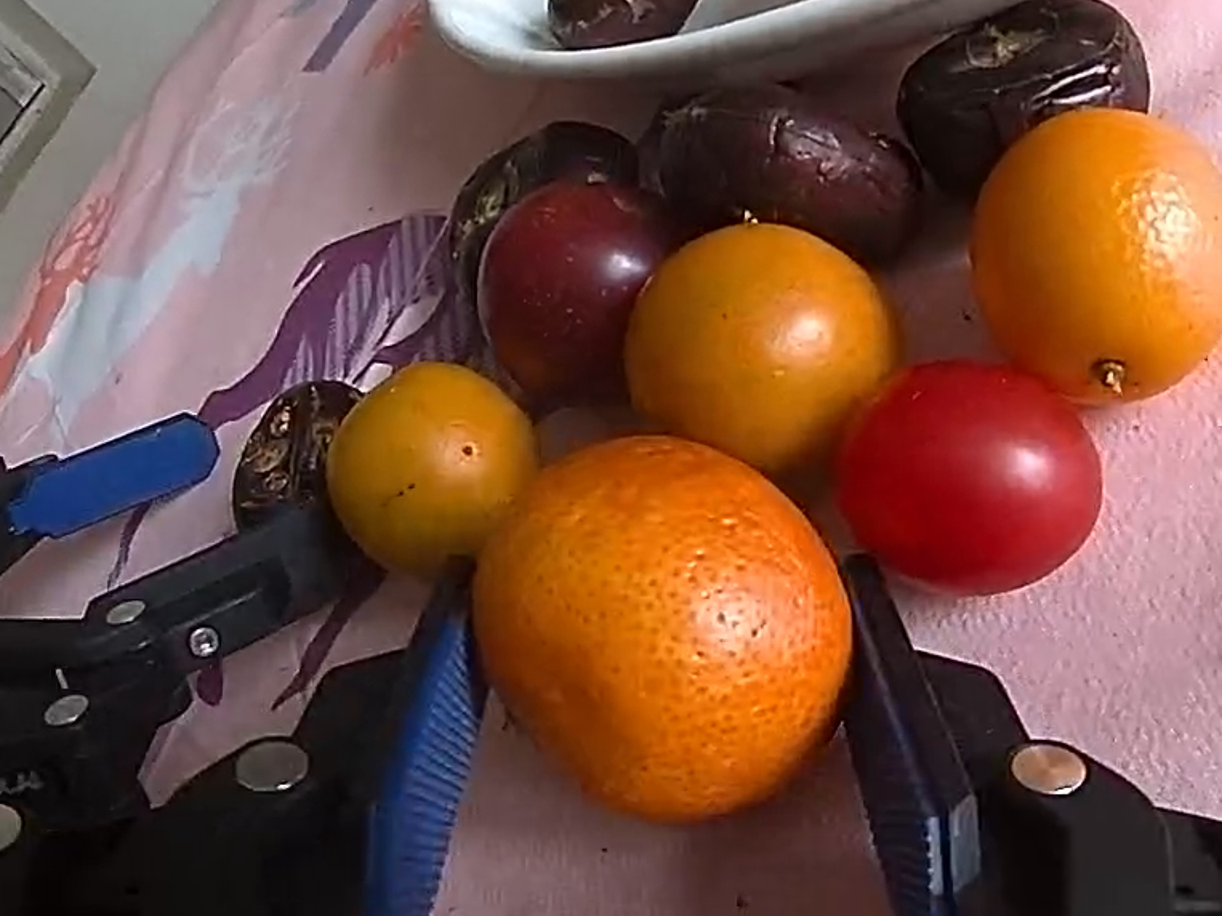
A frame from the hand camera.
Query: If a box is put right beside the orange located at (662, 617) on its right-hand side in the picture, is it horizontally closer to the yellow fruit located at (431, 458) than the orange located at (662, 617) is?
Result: No
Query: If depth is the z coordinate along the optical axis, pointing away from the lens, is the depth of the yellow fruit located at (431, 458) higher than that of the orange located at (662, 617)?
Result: Yes
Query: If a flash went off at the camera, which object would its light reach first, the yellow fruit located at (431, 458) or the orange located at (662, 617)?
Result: The orange
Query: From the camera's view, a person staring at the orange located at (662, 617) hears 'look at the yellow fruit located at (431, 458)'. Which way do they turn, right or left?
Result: Left
